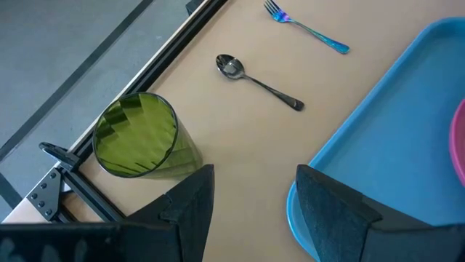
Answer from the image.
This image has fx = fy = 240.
From the current fingertip position, the spoon is reached by moving 2 centimeters left, 3 centimeters up and 33 centimeters forward.
Horizontally, the tray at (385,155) is offset from the gripper to the right.
For the fingertips to be even with the tray, the arm must advance 22 centimeters.
